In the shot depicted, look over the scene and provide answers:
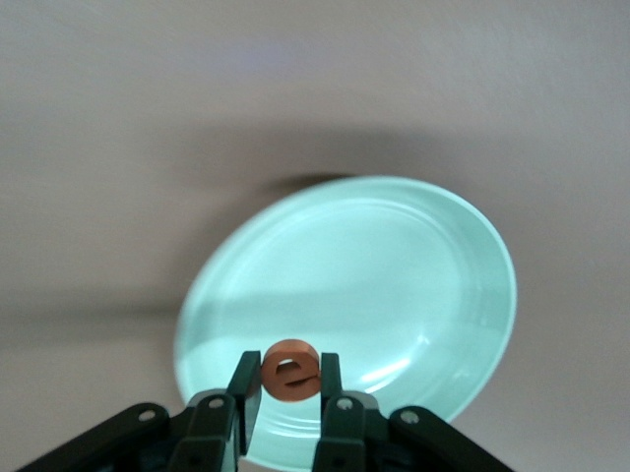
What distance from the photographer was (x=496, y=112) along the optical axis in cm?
21.2

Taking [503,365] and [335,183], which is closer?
[335,183]

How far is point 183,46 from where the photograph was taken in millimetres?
168

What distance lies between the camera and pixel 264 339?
0.735ft

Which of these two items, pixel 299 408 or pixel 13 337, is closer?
pixel 13 337

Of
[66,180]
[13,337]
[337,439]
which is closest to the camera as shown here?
[337,439]

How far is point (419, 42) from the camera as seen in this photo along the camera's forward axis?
190mm

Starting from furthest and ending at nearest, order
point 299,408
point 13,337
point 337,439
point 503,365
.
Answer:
point 503,365 > point 299,408 > point 13,337 > point 337,439

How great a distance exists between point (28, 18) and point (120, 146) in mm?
57

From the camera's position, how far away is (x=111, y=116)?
0.563ft

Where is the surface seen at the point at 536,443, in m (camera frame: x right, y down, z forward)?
(0.195, 0.184, 0.335)

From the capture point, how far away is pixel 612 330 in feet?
0.99

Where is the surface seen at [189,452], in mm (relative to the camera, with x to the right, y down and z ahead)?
(-30, 51, 90)

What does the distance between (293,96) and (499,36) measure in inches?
4.47

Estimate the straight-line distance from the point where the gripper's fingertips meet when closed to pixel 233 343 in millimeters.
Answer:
65

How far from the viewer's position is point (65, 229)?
0.606 feet

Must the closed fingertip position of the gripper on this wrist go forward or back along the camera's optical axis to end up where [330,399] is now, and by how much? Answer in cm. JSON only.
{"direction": "back", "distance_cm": 4.3}

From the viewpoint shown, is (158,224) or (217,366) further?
(217,366)

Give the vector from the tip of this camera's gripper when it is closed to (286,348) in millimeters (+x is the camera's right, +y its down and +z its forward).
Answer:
(-1, -15, -11)

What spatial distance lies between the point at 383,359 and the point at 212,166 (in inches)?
6.42

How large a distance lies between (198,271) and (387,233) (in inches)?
4.21

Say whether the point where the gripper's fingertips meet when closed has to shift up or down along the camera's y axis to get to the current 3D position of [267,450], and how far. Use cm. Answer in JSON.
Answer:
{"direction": "down", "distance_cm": 7.4}

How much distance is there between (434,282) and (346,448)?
0.536 feet

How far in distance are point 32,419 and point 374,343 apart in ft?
0.68

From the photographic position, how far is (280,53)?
178mm

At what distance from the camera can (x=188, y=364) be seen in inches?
7.83

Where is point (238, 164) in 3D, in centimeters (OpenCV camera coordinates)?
(-4.0, -3.7, 19.1)
